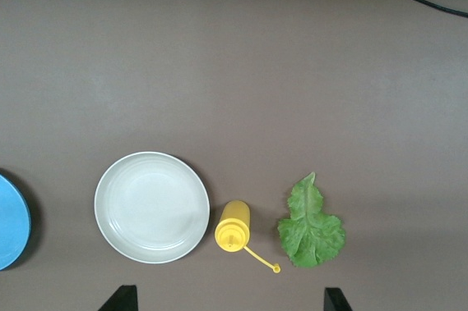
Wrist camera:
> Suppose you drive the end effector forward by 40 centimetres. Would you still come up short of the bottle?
No.
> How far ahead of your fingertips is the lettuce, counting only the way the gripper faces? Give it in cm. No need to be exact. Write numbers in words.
Forty centimetres.
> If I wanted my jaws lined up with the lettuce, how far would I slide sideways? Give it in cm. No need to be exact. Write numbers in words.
Right by twelve centimetres.
